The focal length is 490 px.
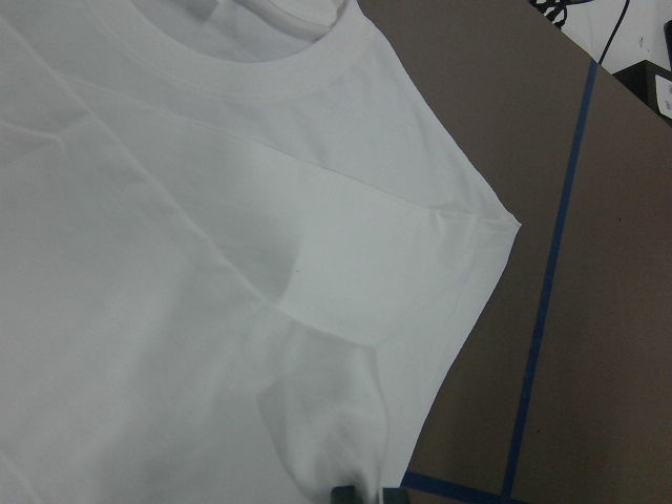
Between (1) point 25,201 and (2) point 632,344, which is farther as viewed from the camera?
(2) point 632,344

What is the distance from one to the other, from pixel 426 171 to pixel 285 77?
11.8 centimetres

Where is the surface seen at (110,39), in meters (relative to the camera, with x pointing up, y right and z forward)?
(0.114, -0.120, 0.258)

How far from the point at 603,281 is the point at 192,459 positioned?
0.366 meters

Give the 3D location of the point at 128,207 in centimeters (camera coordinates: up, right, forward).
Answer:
(2.5, -10.7, 25.2)

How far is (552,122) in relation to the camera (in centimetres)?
42.2

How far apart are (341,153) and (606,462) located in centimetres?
33.7

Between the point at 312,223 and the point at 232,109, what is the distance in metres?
0.081

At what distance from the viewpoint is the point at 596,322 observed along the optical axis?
16.54 inches

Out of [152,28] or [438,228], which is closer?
[152,28]

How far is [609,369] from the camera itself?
421 millimetres

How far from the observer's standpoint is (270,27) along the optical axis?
0.304 m

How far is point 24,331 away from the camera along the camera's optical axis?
224mm

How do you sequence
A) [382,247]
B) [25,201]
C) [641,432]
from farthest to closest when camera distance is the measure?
1. [641,432]
2. [382,247]
3. [25,201]

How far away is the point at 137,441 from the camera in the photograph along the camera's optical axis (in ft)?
0.790

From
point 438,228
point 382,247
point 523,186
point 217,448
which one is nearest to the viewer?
point 217,448

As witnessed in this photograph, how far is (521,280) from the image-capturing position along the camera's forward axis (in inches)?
15.07

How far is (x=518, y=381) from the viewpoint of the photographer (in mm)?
369

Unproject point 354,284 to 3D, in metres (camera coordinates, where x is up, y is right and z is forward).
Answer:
(-0.019, 0.011, 0.310)

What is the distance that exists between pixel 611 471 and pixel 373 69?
378 millimetres

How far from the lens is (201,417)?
25.7 centimetres

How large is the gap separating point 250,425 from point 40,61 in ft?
0.709

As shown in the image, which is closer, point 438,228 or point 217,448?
point 217,448
